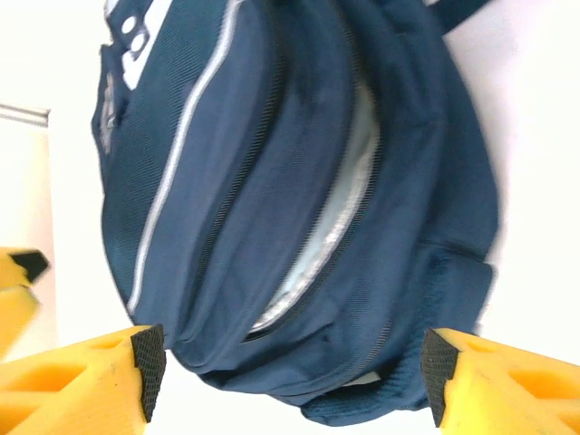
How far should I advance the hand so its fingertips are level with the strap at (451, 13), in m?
Close to 0.197 m.
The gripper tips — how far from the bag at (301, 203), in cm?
About 7.3 cm straight-line.
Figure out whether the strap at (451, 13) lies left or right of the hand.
That's right.
